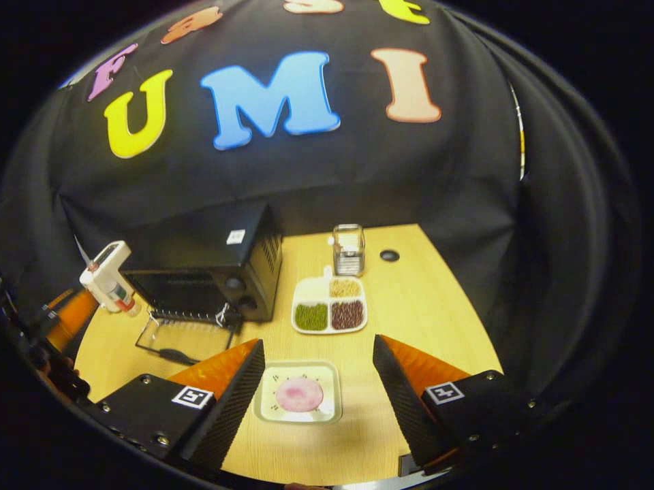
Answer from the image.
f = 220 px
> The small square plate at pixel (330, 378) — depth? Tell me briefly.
Depth: 12.3 inches.
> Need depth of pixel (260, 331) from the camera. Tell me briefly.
16.1 inches or so.
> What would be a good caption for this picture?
A robot gripper's wide-angle view of a table with food-like items and a black oven-like appliance.
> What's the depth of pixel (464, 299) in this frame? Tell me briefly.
16.7 inches from the camera.
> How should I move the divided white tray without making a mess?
Keep it level and move it slowly so the small loose pieces in its compartments don't spill or mix.
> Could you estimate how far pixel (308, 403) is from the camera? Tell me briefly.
Around 10.4 inches.
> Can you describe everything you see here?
A light wooden table stands in front of a black cloth backdrop with colourful letters on it, including a large "UMI". On the table are a black oven-like appliance, a divided white tray with three piles of small items, a pale tray holding a flat pink item, and a clear container. Black and orange gripper fingers with square markers reach in from the bottom of the view.
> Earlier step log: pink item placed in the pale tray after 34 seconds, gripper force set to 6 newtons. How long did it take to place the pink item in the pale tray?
It took 34 seconds.
